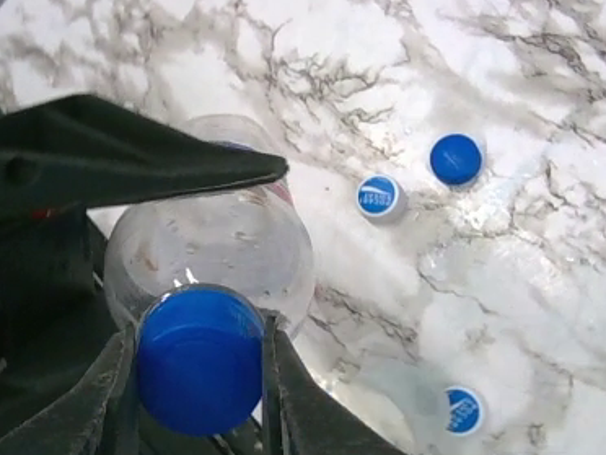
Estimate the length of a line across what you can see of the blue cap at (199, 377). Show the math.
Real span ≈ 3.1 cm
Edge pixels: (198, 434), (201, 286)
Span in the image = √((201 - 198)² + (434 - 286)²) = 148 px
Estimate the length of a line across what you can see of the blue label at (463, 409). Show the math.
Real span ≈ 2.5 cm
Edge pixels: (463, 388), (465, 434)
Span in the image = √((465 - 463)² + (434 - 388)²) = 46 px
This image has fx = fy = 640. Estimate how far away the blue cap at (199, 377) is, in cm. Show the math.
Distance = focal length × real span / span in the image = 640 × 3.1 / 148 = 13.4 cm
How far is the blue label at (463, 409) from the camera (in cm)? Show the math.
Distance = focal length × real span / span in the image = 640 × 2.5 / 46 = 34.8 cm
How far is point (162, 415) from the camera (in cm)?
13.2
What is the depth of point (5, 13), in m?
0.651
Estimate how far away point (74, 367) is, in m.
0.195
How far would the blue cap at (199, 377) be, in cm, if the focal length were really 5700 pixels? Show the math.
Distance = focal length × real span / span in the image = 5700 × 3.1 / 148 = 119.4 cm
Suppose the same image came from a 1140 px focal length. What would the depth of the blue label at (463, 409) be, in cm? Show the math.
Distance = focal length × real span / span in the image = 1140 × 2.5 / 46 = 62.0 cm
